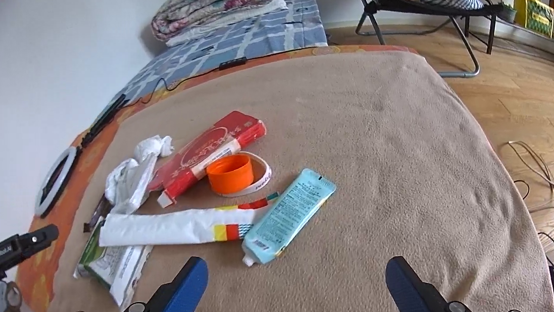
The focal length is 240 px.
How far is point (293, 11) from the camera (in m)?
0.877
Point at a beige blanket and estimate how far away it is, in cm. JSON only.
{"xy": [360, 152], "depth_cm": 24.8}
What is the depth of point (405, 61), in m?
0.350
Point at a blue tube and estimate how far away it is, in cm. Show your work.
Pixel: (290, 214)
Edges: (245, 263), (323, 176)
Apparent span = √((323 - 245)² + (263 - 176)²) = 117 px
Real span ≈ 10.9 cm
Depth = focal length · real span / apparent span = 240 · 10.9 / 117 = 22.4 cm
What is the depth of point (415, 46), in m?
1.068
